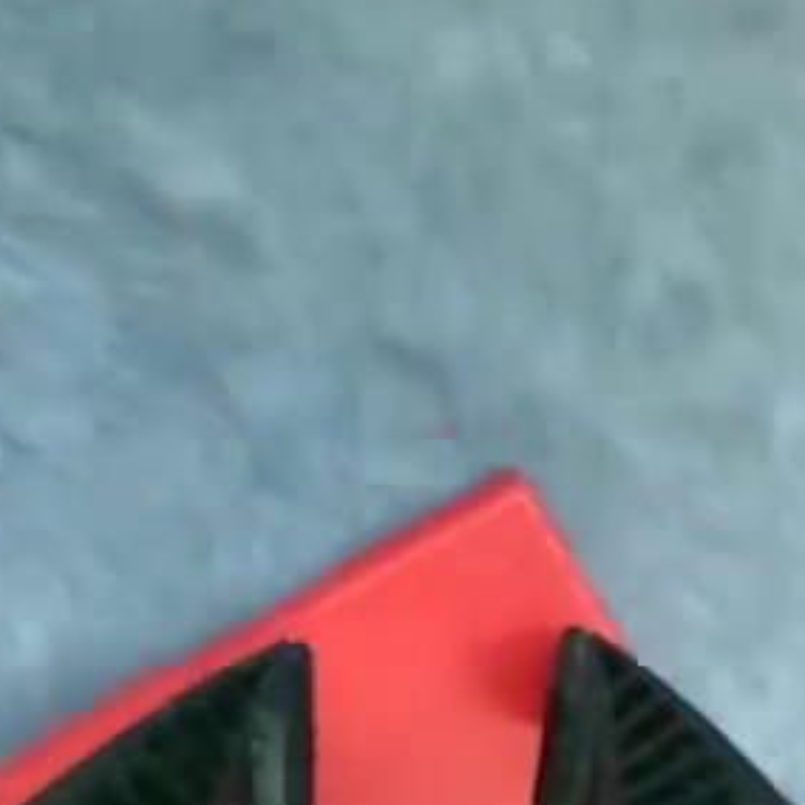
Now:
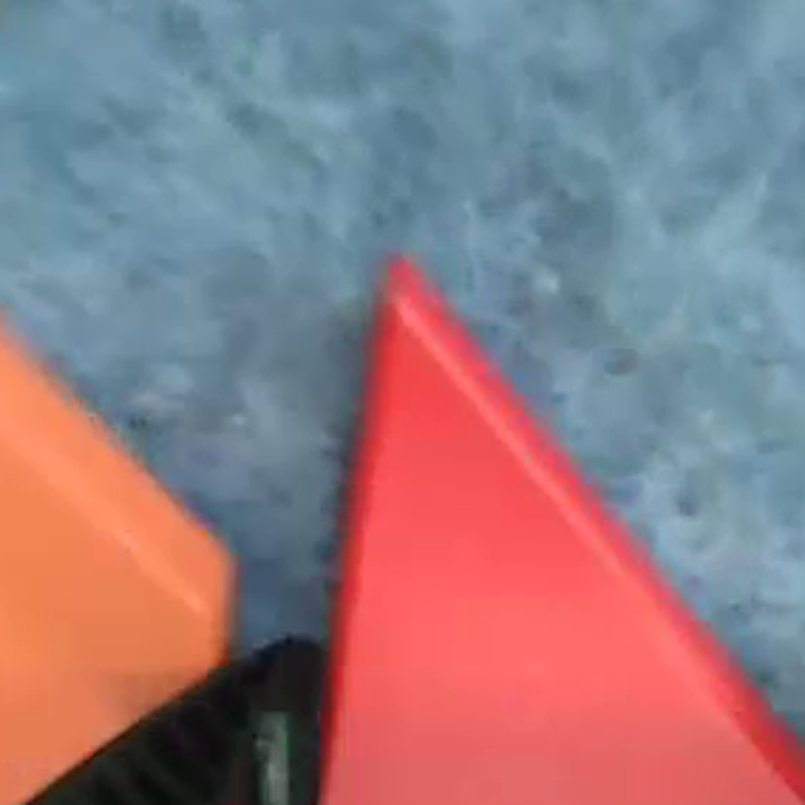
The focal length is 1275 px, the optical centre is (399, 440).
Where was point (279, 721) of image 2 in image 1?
on the gripper
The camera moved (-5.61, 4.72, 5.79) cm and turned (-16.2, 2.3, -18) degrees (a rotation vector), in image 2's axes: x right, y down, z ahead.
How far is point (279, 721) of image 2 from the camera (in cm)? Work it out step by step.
In image 1: it moves with the camera, so can't triangulate
Estimated depth ≈ 10.8 cm
